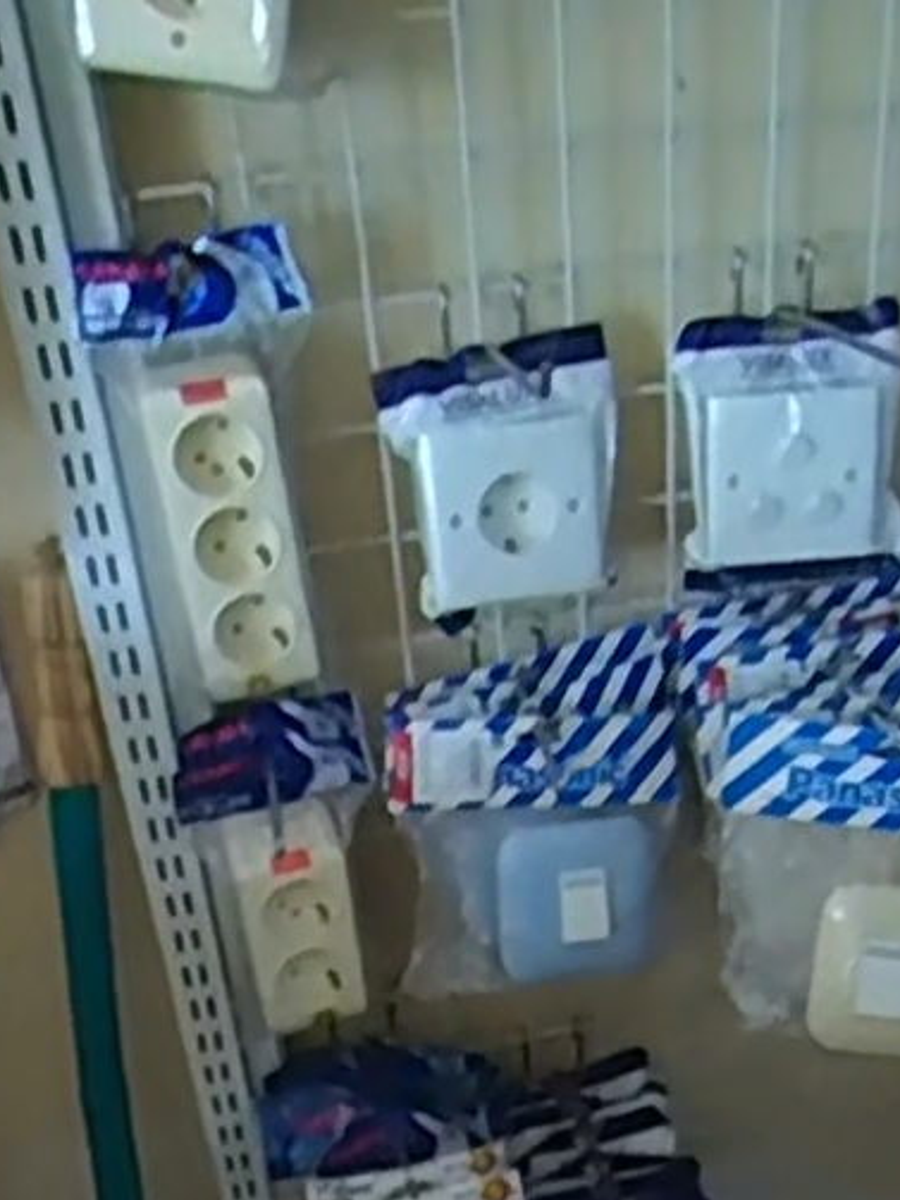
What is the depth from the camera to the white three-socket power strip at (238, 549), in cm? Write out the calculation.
Edges: (194, 361), (260, 693)
True size across the view ≈ 15.9 cm
Size in the image = sqrt((260 - 194)^2 + (693 - 361)^2) = 338 px
Focal length ≈ 1610 px
Depth = focal length * true size / size in the image = 1610 * 15.9 / 338 = 75.7 cm
